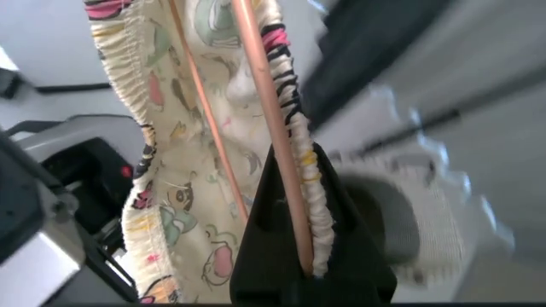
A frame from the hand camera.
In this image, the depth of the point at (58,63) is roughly one hundred two centimetres.
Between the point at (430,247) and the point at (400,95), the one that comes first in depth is the point at (430,247).
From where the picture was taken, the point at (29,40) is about one hundred centimetres away.
